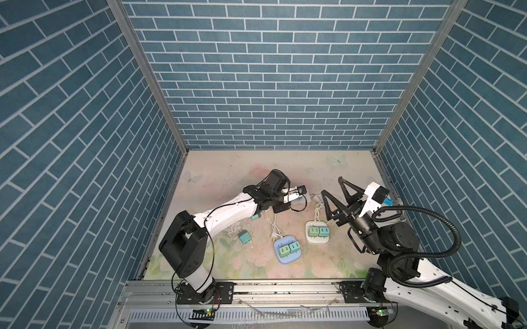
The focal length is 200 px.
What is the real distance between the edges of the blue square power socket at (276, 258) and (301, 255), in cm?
10.5
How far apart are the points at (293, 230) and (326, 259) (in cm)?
17.8
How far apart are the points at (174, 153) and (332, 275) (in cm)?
101.6
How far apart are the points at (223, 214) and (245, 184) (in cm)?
56.2
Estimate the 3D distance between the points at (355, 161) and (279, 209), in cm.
67.4
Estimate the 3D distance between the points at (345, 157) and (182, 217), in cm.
99.9
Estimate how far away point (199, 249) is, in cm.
44.2
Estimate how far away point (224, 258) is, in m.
0.84
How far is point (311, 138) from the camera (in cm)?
121.4
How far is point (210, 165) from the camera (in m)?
1.16
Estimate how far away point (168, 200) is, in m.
1.06
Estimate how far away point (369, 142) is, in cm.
124.8
